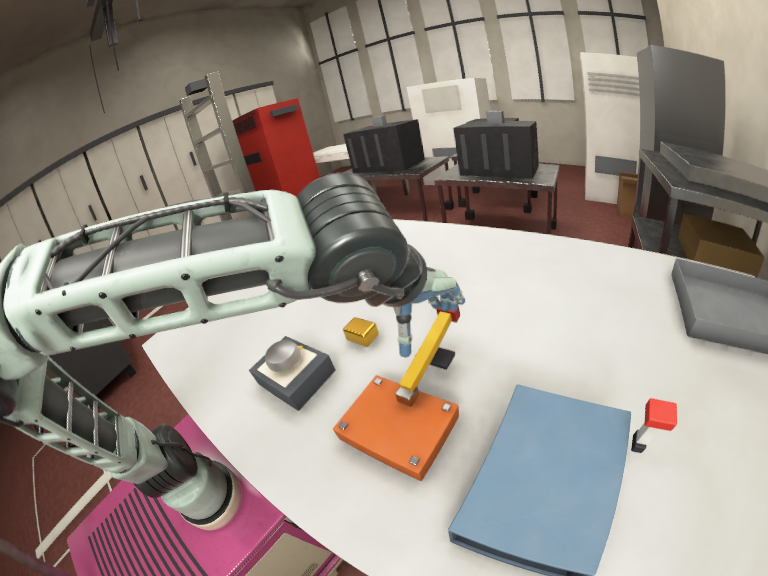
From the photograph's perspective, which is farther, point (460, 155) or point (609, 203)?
point (609, 203)

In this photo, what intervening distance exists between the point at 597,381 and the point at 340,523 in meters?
0.451

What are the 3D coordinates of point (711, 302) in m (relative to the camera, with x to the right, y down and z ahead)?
(0.774, 0.034, 0.433)

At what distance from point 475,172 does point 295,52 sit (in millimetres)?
5563

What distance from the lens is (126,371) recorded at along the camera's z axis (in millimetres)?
1928

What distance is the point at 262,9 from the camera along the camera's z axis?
4031 mm

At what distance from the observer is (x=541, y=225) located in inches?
104.28

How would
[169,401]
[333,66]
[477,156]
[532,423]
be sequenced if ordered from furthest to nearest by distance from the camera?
[333,66]
[477,156]
[169,401]
[532,423]

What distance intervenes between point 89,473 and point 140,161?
3293 millimetres

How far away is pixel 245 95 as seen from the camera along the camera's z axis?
3579 millimetres

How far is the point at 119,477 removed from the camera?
1.050 feet

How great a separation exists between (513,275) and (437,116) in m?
3.634

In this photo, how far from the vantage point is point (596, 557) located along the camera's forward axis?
157 millimetres

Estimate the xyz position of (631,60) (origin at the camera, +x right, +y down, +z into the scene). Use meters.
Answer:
(2.474, -2.274, 1.762)

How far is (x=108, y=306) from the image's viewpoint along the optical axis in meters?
0.142

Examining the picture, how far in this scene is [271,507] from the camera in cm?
54.7

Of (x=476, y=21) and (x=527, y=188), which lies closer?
(x=527, y=188)

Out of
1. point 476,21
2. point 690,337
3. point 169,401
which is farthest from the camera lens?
point 476,21

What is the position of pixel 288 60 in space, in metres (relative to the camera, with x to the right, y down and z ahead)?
(-1.972, -4.697, 4.963)

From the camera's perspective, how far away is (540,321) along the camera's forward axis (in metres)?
0.559

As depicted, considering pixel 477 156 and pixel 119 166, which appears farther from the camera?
pixel 119 166

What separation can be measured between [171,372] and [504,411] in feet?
2.525

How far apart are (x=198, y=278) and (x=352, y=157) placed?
3.172 metres
